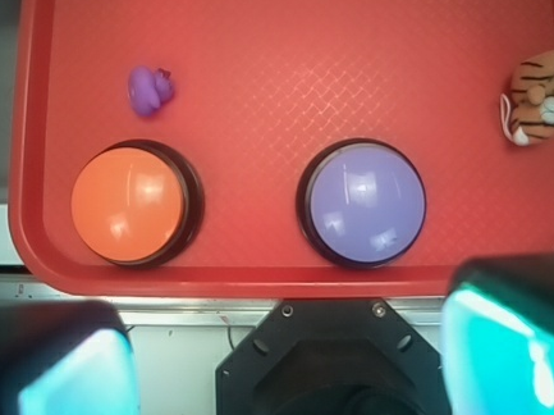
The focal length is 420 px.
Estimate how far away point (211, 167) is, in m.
0.290
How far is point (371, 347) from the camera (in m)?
0.264
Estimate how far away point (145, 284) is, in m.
0.272
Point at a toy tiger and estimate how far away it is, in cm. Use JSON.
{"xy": [540, 97], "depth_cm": 26.2}
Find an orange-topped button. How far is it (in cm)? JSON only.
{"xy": [133, 205], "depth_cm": 25.5}
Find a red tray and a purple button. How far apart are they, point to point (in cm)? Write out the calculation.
Red tray: pixel (289, 3), depth: about 29.9 cm
Purple button: pixel (362, 203), depth: about 25.5 cm
Gap in the image plane: about 14.6 cm
Depth gap = 29.9 - 25.5 = 4.4 cm
Total distance = sqrt(gap in the image plane^2 + depth gap^2) = sqrt(14.6^2 + 4.4^2) = 15.2 cm
